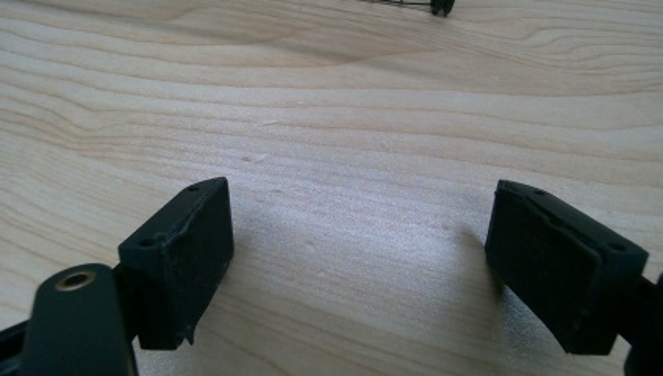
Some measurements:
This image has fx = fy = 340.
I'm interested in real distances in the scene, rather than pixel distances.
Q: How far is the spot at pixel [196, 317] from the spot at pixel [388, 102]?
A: 0.097 m
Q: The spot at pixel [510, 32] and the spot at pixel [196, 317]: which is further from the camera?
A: the spot at pixel [510, 32]
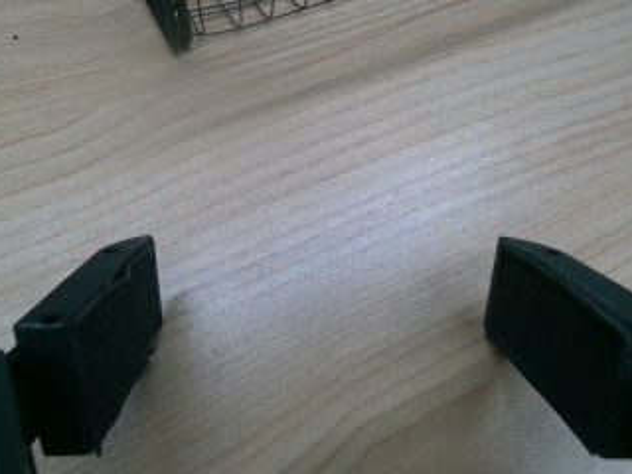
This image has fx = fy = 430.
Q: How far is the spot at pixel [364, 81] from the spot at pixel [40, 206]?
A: 0.107 m
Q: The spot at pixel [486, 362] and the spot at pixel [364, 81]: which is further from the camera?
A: the spot at pixel [364, 81]
